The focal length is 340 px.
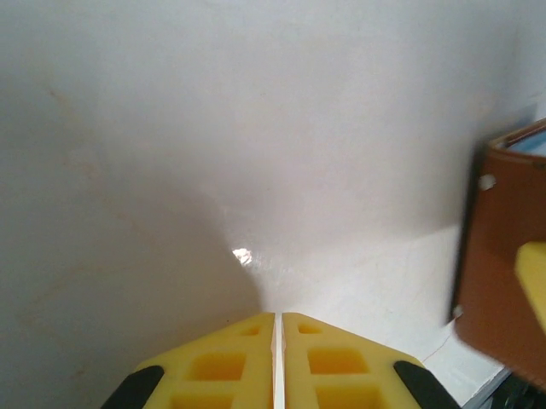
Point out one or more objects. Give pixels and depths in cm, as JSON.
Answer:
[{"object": "card holder", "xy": [499, 256], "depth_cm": 14.9}]

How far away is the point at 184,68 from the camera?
6.6 cm

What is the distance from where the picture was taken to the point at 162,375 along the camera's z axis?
6.0cm

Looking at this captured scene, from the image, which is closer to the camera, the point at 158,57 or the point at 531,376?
the point at 158,57

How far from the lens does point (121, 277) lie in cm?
6.9

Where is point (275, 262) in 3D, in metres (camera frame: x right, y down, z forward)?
(0.000, 0.016, 0.094)

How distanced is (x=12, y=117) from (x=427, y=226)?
14.3 centimetres

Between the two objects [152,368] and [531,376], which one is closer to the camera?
[152,368]

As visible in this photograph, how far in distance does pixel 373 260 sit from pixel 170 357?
0.271ft

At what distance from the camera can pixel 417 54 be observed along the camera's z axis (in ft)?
0.36

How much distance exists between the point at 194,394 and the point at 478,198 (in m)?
0.15

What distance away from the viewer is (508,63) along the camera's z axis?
0.15m

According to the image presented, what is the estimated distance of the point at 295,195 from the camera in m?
0.09

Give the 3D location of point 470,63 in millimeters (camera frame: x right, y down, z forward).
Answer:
(78, -56, 131)

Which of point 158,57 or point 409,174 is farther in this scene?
point 409,174

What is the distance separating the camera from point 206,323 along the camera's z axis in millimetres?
86

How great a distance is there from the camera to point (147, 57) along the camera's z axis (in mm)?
62

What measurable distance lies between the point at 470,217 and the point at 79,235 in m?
0.17
